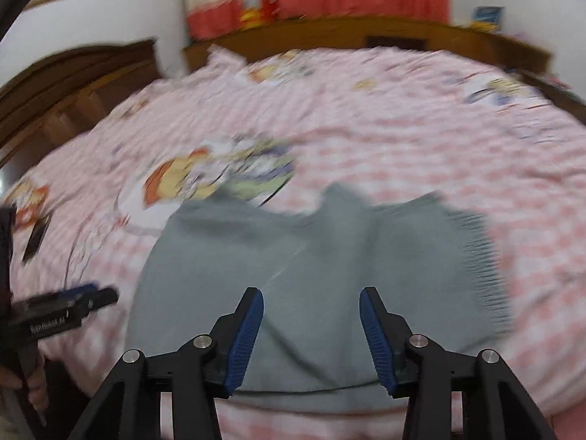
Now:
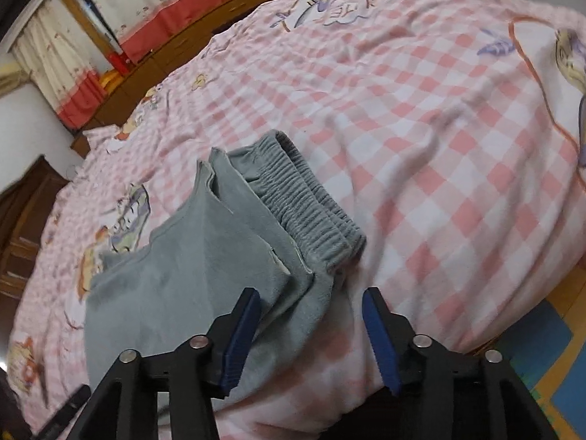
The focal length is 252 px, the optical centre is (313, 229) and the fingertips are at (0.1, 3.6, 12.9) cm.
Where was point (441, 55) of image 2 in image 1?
[578, 224]
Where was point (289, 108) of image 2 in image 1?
[467, 187]
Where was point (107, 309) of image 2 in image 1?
[205, 245]
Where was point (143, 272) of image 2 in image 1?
[282, 240]
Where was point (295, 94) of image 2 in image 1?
[472, 176]
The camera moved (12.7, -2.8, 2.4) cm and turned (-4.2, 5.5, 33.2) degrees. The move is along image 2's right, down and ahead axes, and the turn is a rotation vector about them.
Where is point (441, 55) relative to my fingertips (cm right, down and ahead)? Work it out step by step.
Match in image 1: (578, 224)
Lens distortion: too large to triangulate
Estimated depth ≈ 17.1 cm
Right of the camera ≈ 11.9 cm
Down from the camera ≈ -16.2 cm
From the fingertips = (right, down, depth) − fingertips = (11.9, -16.2, 17.1) − (0.1, 3.6, 12.9) = (11.8, -19.8, 4.2) cm
Is that point where the fingertips would close? no
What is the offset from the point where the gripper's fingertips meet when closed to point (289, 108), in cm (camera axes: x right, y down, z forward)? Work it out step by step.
Match in image 1: (467, 187)
Lens distortion: too large to triangulate
Estimated depth ≈ 24.7 cm
Right of the camera ≈ -2.5 cm
Down from the camera ≈ -12.8 cm
From the fingertips = (right, down, depth) − fingertips = (-2.5, -12.8, 24.7) − (0.1, 3.6, 12.9) = (-2.6, -16.4, 11.8) cm
Is that point where the fingertips would close? no
